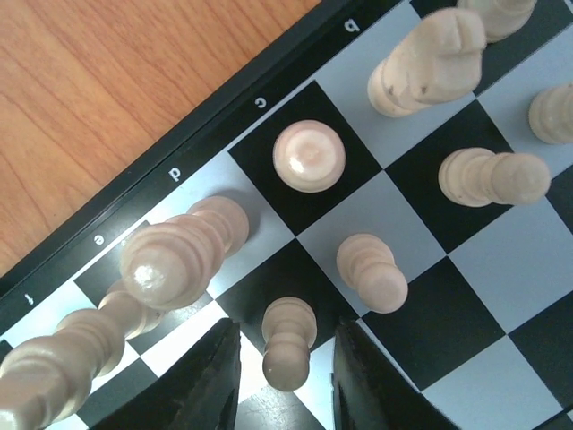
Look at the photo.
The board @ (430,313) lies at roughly 10.5 cm from the camera.
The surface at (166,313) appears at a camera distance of 10.4 cm.
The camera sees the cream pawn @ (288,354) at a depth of 8.2 cm.
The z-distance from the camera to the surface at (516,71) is 9.4 cm.
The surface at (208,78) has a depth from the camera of 11.3 cm.
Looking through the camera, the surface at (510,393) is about 10.8 cm away.
